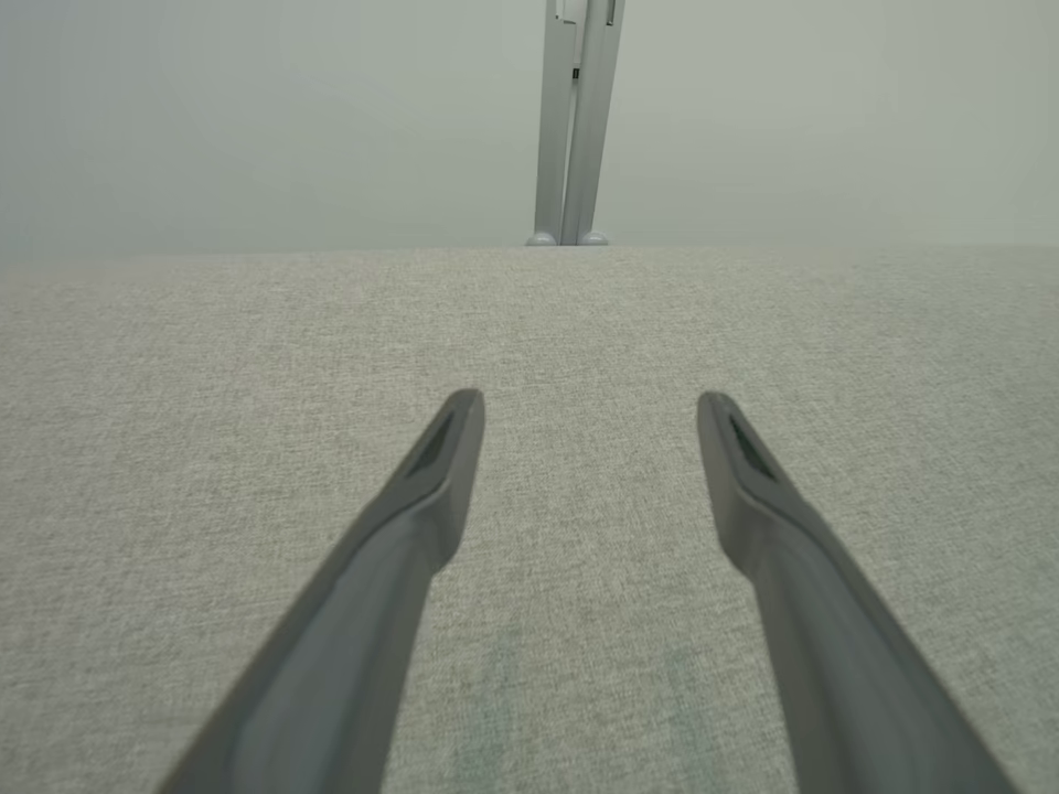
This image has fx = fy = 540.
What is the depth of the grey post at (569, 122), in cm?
61.3
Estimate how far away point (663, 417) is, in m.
0.226
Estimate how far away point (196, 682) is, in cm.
13.4
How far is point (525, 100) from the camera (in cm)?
57.1
